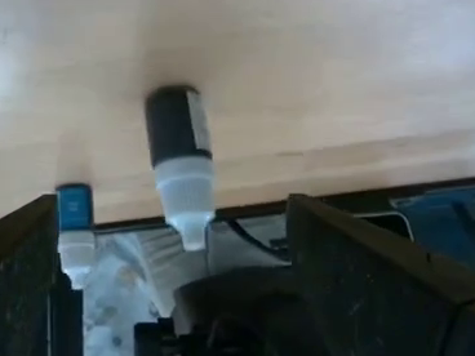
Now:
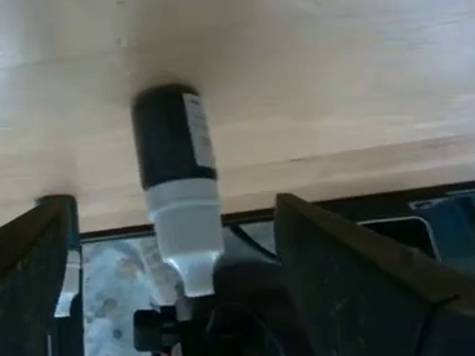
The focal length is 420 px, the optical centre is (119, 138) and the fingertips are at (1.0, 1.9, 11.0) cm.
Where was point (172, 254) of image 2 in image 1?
[174, 215]
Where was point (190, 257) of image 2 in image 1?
[188, 216]
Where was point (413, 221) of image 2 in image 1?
[395, 217]
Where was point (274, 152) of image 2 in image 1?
[265, 145]
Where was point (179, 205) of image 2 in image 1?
[181, 178]
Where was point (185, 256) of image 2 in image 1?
[184, 214]
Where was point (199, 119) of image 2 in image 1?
[199, 112]
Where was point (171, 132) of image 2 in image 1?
[175, 120]
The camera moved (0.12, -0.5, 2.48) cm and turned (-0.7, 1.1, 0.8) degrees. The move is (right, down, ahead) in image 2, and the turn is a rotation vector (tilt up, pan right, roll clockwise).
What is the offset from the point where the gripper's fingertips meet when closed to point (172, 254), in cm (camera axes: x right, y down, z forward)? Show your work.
Match in image 1: (174, 215)
Lens distortion: small
Without the rotation = (174, 215) rotated by (0.7, -1.1, -0.8) degrees = (167, 209)
Disparity in y = 209 - 254 = -45 px
Pixels from centre = 209 - 138 = 71 px
Depth = (focal length × move down - pixels from centre × move ahead) / disparity = (420 × (-0.5) - 71 × 2.48) / (-45) = (-210 - 176.08) / (-45) = -386.08 / (-45) = 8.6 cm
Right of the camera = (x - centre x) × depth / focal length = (172 - 119) × 8.6 / 420 = 1.1 cm
Down from the camera = (y - centre y) × depth / focal length = (254 - 138) × 8.6 / 420 = 2.4 cm
Offset = (right, down, depth) - fingertips = (1.1, 2.4, 8.6) - (1.0, 1.9, 11.0) = (0.1, 0.5, -2.4) cm
Between the fingers? yes
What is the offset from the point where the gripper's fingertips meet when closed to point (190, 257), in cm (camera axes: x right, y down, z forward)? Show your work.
Match in image 1: (188, 216)
Lens distortion: small
Without the rotation = (188, 216) rotated by (0.7, -1.1, -0.8) degrees = (181, 210)
Disparity in y = 210 - 257 = -47 px
Pixels from centre = 210 - 138 = 72 px
Depth = (focal length × move down - pixels from centre × move ahead) / disparity = (420 × (-0.5) - 72 × 2.48) / (-47) = (-210 - 178.56) / (-47) = -388.56 / (-47) = 8.3 cm
Right of the camera = (x - centre x) × depth / focal length = (190 - 119) × 8.3 / 420 = 1.4 cm
Down from the camera = (y - centre y) × depth / focal length = (257 - 138) × 8.3 / 420 = 2.4 cm
Offset = (right, down, depth) - fingertips = (1.4, 2.4, 8.3) - (1.0, 1.9, 11.0) = (0.4, 0.5, -2.7) cm
Between the fingers? maybe
